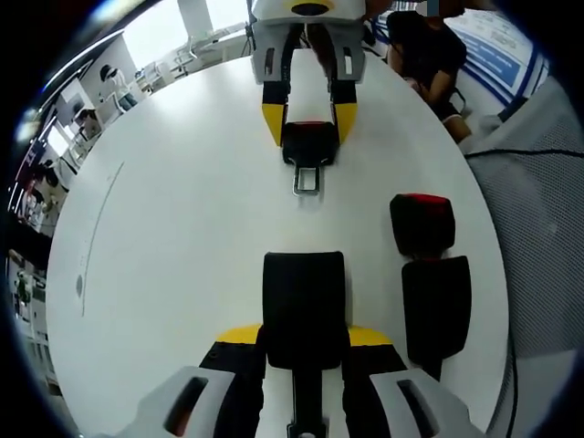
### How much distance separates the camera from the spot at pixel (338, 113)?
I'd estimate 15.2 centimeters.

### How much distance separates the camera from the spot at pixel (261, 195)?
I'd estimate 16.7 centimeters.

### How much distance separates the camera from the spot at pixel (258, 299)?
I'd estimate 13.4 centimeters.

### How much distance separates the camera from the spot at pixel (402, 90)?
I'd estimate 24.0 centimeters.

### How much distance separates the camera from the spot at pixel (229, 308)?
I'd estimate 13.2 centimeters.

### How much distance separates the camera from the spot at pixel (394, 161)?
I'd estimate 17.4 centimeters.

